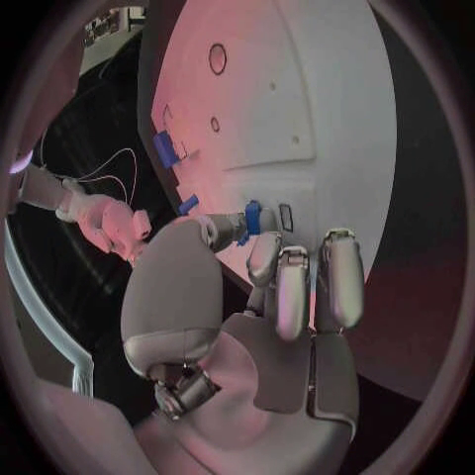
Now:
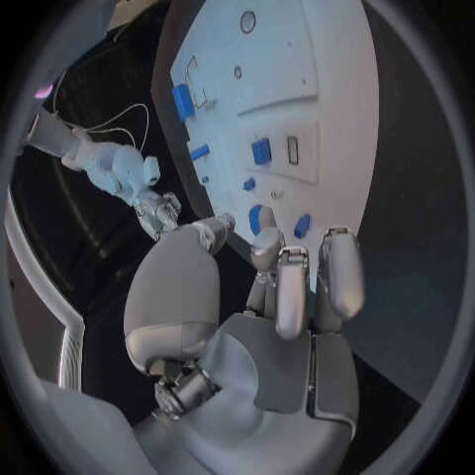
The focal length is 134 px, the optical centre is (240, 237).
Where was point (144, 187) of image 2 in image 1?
[137, 242]
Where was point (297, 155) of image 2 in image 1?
[291, 223]
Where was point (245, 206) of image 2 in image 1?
[242, 257]
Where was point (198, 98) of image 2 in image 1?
[179, 150]
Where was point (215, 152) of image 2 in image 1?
[205, 205]
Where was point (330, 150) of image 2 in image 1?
[329, 219]
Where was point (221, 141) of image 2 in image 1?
[209, 194]
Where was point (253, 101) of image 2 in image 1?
[237, 160]
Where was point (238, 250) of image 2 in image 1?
[238, 284]
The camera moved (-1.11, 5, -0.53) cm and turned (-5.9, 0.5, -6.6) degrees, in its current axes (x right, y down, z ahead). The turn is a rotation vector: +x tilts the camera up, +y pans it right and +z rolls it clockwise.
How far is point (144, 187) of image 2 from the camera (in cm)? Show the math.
Same point in image 1: (137, 242)
Lens distortion: too large to triangulate
Estimated depth ≈ 26.3 cm
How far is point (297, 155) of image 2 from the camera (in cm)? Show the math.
Same point in image 1: (291, 223)
Lens distortion: too large to triangulate
Estimated depth ≈ 11.9 cm
